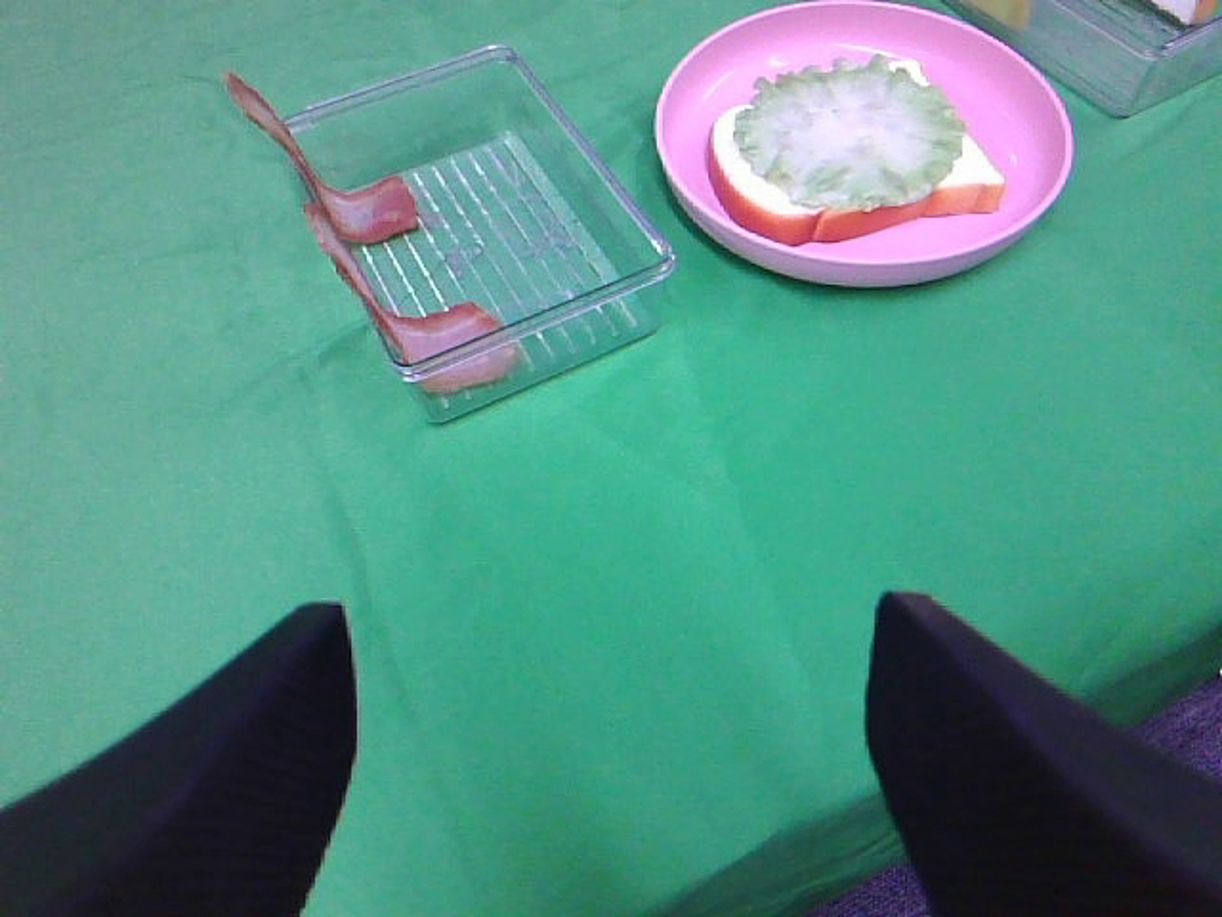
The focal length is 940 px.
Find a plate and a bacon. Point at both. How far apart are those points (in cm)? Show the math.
Plate: pixel (1007, 104), depth ≈ 51.4 cm
Bacon: pixel (367, 214), depth ≈ 50.3 cm
Offset across the image ≈ 34.9 cm
Depth offset = 51.4 - 50.3 = 1.1 cm
Distance = √(offset across the image² + depth offset²) = √(34.9² + 1.1²) = 34.9 cm
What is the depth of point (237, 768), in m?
0.086
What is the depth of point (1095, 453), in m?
0.407
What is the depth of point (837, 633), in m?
0.365
